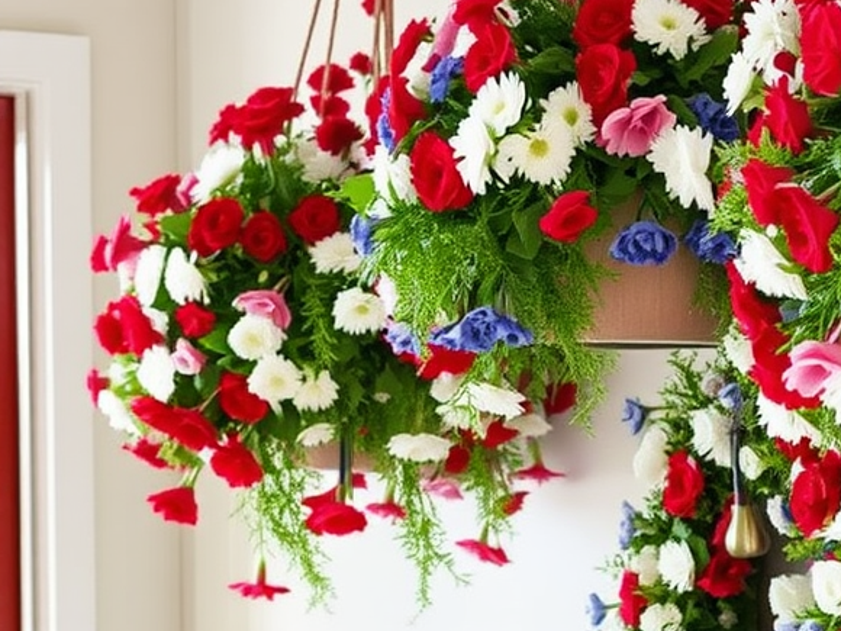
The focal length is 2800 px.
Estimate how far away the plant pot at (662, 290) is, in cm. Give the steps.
Opposite edges: (592, 320), (717, 321)
True span ≈ 11.3 cm
Apparent span = √((717 - 592)² + (321 - 320)²) = 125 px
Distance from the camera = focal length × true span / apparent span = 2800 × 11.3 / 125 = 253.1 cm
